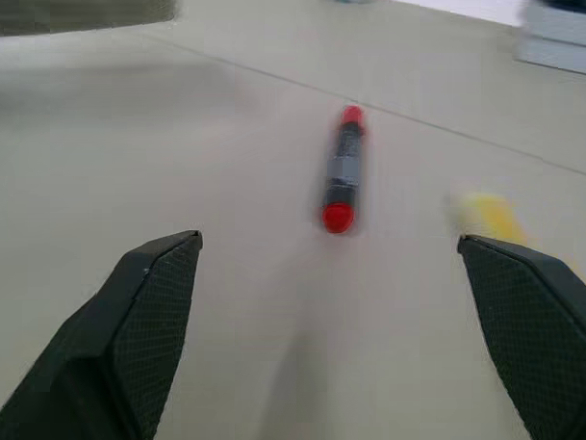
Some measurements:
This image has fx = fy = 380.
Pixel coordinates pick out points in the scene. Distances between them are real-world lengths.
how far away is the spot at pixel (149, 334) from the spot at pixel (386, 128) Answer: My estimate is 26.5 cm.
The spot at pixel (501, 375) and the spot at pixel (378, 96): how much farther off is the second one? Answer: The spot at pixel (378, 96) is farther by 26.2 cm.
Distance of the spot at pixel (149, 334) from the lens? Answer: Around 6.7 cm.
